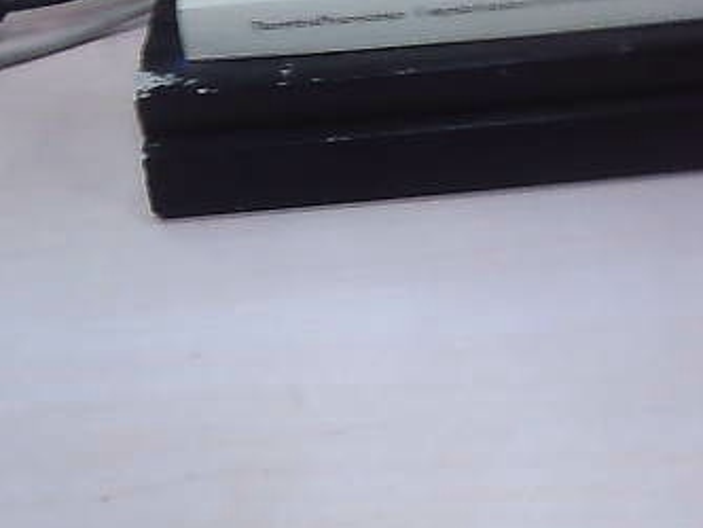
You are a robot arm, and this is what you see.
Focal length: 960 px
> depth of the surface at [515, 442]
Use inches. Answer in JSON.
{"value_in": 10.7}
> If you measured from the camera, would the surface at [263, 490] or the surface at [164, 215] be closer? Answer in JSON.
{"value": "surface at [263, 490]"}
> Tell me the distance from the viewpoint to the surface at [346, 314]. Use inches. Answer in JSON.
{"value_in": 12.8}
> Could you figure out which of the surface at [492, 526] and the surface at [83, 174] is farther away? Answer in JSON.
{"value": "surface at [83, 174]"}
> Quick one: depth of the surface at [521, 111] (inches)? Answer in JSON.
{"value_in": 14.7}
